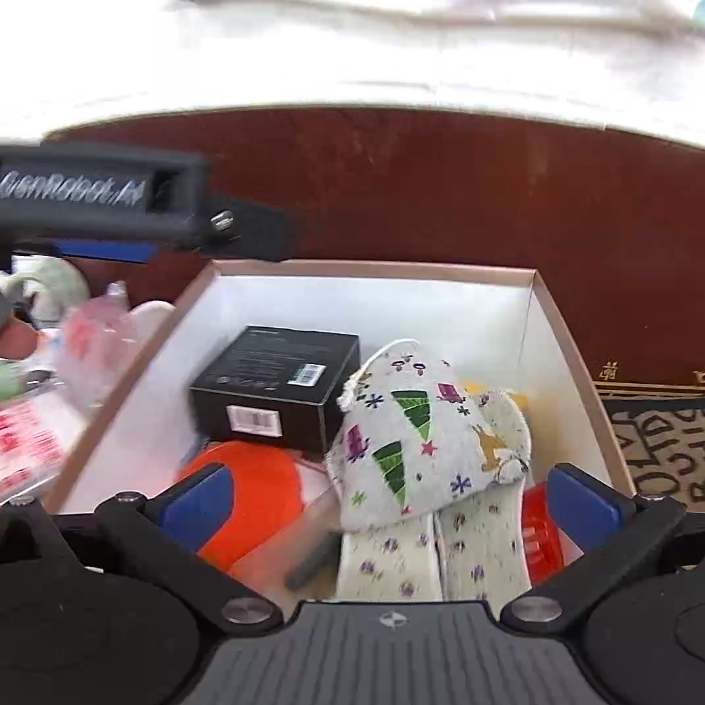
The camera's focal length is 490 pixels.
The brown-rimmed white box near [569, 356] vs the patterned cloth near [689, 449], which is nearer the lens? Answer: the brown-rimmed white box
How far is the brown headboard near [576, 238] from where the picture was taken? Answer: about 37.4 cm
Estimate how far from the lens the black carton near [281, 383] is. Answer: about 33.6 cm
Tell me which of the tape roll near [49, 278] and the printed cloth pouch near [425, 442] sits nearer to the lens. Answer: the printed cloth pouch
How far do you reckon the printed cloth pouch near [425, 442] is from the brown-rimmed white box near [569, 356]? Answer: about 11.0 cm
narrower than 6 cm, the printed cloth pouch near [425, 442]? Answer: no
